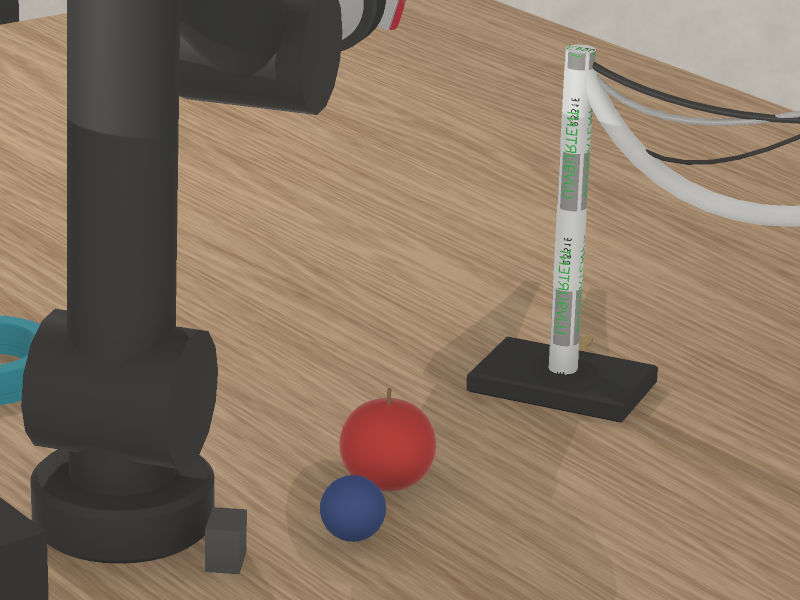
Operator: For this image, determine the depth of the ball at (352, 508). Give it in m. Just the number.
Robot: 1.55
Operator: how far is the block at (225, 540) from the ball at (352, 508) in real life
Give it in m. Just the number.
Robot: 0.08
Operator: In terms of distance from the camera, does pixel (331, 505) exceed pixel (425, 181)?
Robot: no
Operator: Range to pixel (136, 485) (m)? Just the number.
Robot: 1.55
Operator: How far from the camera would you say the block at (225, 540) is (m)? Just the number.
Robot: 1.52
